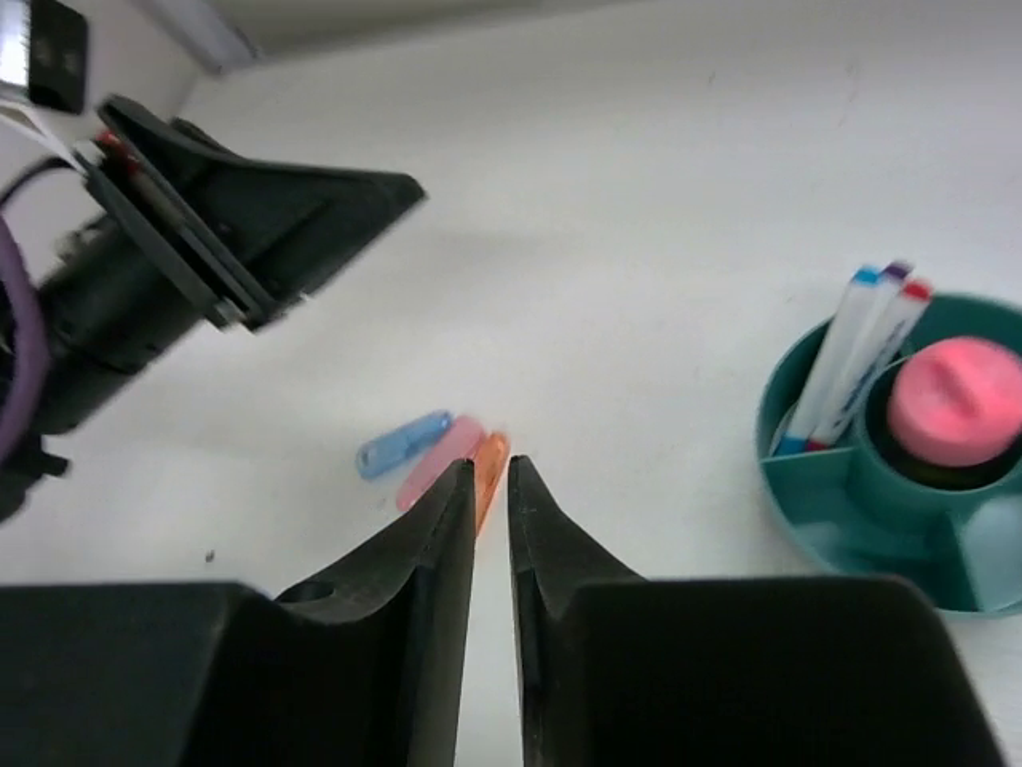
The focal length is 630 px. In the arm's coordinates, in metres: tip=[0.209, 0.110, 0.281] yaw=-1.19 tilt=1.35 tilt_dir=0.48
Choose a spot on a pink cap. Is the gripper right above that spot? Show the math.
Pink cap: at (955, 398)
Spot straight below the gripper: (687, 604)
Offset right in the picture: about 0.126 m
Offset up in the picture: about 0.044 m
Picture right, in the arm's axes = (cos(yaw), sin(yaw)) = (cos(-1.19), sin(-1.19)) = (0.372, -0.928)
Picture up, in the arm's axes = (-sin(yaw), cos(yaw)) = (0.928, 0.372)
Move = offset right * picture right + offset up * picture up = 0.126 * (0.372, -0.928) + 0.044 * (0.928, 0.372) = (0.088, -0.101) m
Target = tip + move = (0.209, 0.110) + (0.088, -0.101) = (0.297, 0.009) m
Distance to move = sqrt(0.088^2 + (-0.101)^2) = 0.134 m
Lined up (within 0.02 m)? 0.134 >= 0.02, so no
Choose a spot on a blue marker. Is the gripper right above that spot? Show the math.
Blue marker: at (400, 446)
Spot straight below the gripper: (687, 604)
Offset right in the picture: about -0.198 m
Offset up in the picture: about 0.126 m
Picture right, in the arm's axes = (cos(yaw), sin(yaw)) = (cos(-1.19), sin(-1.19)) = (0.372, -0.928)
Picture up, in the arm's axes = (-sin(yaw), cos(yaw)) = (0.928, 0.372)
Move = offset right * picture right + offset up * picture up = -0.198 * (0.372, -0.928) + 0.126 * (0.928, 0.372) = (0.043, 0.231) m
Target = tip + move = (0.209, 0.110) + (0.043, 0.231) = (0.252, 0.341) m
Distance to move = sqrt(0.043^2 + 0.231^2) = 0.235 m
Lined up (within 0.02 m)? 0.235 >= 0.02, so no
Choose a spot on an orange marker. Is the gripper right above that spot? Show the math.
Orange marker: at (491, 456)
Spot straight below the gripper: (687, 604)
Offset right in the picture: about -0.124 m
Offset up in the picture: about 0.109 m
Picture right, in the arm's axes = (cos(yaw), sin(yaw)) = (cos(-1.19), sin(-1.19)) = (0.372, -0.928)
Picture up, in the arm's axes = (-sin(yaw), cos(yaw)) = (0.928, 0.372)
Move = offset right * picture right + offset up * picture up = -0.124 * (0.372, -0.928) + 0.109 * (0.928, 0.372) = (0.055, 0.156) m
Target = tip + move = (0.209, 0.110) + (0.055, 0.156) = (0.264, 0.266) m
Distance to move = sqrt(0.055^2 + 0.156^2) = 0.165 m
Lined up (within 0.02 m)? 0.165 >= 0.02, so no
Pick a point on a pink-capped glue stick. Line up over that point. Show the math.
Pink-capped glue stick: at (467, 432)
Spot straight below the gripper: (687, 604)
Offset right in the picture: about -0.143 m
Offset up in the picture: about 0.129 m
Picture right, in the arm's axes = (cos(yaw), sin(yaw)) = (cos(-1.19), sin(-1.19)) = (0.372, -0.928)
Picture up, in the arm's axes = (-sin(yaw), cos(yaw)) = (0.928, 0.372)
Move = offset right * picture right + offset up * picture up = -0.143 * (0.372, -0.928) + 0.129 * (0.928, 0.372) = (0.067, 0.181) m
Target = tip + move = (0.209, 0.110) + (0.067, 0.181) = (0.276, 0.291) m
Distance to move = sqrt(0.067^2 + 0.181^2) = 0.193 m
Lined up before the move (within 0.02 m)? 0.193 >= 0.02, so no
